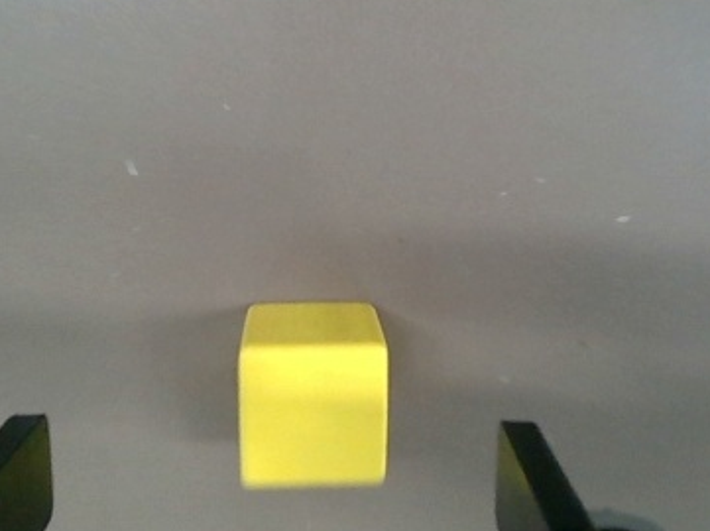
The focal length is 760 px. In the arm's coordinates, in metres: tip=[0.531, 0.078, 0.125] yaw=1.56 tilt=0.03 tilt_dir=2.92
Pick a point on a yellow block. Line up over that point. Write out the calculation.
Yellow block: pixel (311, 356)
Spot straight below the gripper: (298, 283)
Gap right in the image ~ 0.005 m
Gap up in the image ~ -0.010 m
Image right, in the arm's axes = (cos(yaw), sin(yaw)) = (cos(1.56), sin(1.56)) = (0.011, 1.000)
Image up, in the arm's axes = (-sin(yaw), cos(yaw)) = (-1.000, 0.011)
Move = gap right * image right + gap up * image up = 0.005 * (0.011, 1.000) + (-0.010) * (-1.000, 0.011) = (0.010, 0.005) m
Target = tip + move = (0.531, 0.078) + (0.010, 0.005) = (0.541, 0.083) m
Distance to move = sqrt(0.010**2 + 0.005**2) = 0.011 m
Lined up already (within 0.02 m)? 0.011 < 0.02, so yes
